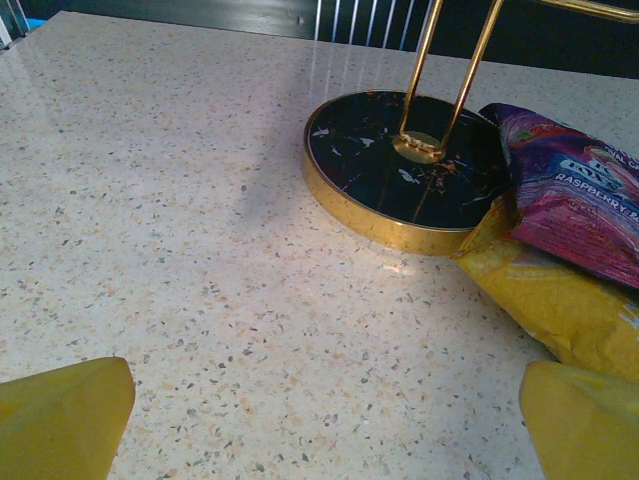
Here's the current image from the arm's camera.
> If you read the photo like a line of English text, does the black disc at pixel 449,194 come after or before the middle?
After.
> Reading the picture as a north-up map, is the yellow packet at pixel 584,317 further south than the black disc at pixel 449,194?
Yes.
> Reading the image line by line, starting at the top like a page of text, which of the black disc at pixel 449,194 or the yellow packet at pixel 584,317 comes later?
The yellow packet.
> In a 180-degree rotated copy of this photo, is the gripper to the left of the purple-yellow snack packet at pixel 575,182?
No.
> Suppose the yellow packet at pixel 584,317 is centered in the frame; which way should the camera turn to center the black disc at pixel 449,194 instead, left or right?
Left.
